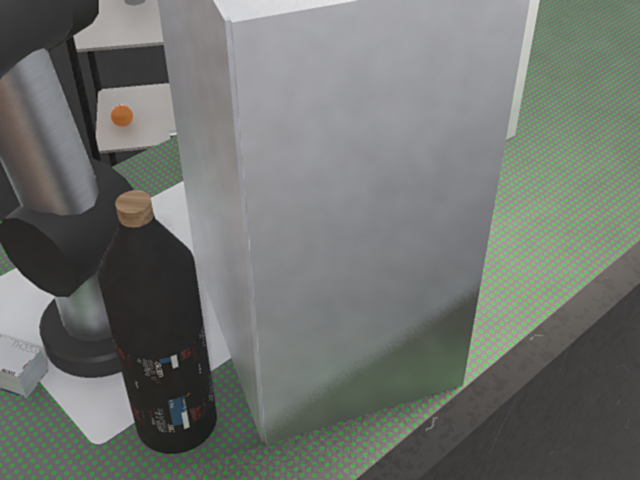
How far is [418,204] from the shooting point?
2.474 feet

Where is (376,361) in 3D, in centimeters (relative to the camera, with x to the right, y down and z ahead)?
(5.8, 12.5, 88.4)

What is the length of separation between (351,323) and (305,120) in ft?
0.82

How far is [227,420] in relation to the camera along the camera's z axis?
3.071 feet

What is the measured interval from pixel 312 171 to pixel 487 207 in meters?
0.19

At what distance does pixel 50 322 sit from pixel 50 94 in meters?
0.31

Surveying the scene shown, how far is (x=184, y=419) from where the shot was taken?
0.87m

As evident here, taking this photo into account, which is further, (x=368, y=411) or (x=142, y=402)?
(x=368, y=411)

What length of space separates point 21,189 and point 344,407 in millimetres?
400

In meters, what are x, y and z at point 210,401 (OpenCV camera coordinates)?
(-0.115, 0.169, 0.896)

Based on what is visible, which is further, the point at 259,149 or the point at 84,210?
the point at 84,210

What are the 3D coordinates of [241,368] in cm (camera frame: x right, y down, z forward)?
(-8.6, 14.0, 93.4)

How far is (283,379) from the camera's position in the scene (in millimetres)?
849

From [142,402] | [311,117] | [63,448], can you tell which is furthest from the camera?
[63,448]

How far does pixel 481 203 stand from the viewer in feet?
2.56

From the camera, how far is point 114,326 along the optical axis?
0.79m

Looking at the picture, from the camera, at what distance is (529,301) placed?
106.5cm

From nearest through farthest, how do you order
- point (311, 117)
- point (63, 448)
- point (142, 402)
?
point (311, 117)
point (142, 402)
point (63, 448)

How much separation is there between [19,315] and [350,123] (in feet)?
1.90

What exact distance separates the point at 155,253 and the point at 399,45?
0.28 meters

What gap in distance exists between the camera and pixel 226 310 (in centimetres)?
94.0

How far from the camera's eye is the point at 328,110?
653mm
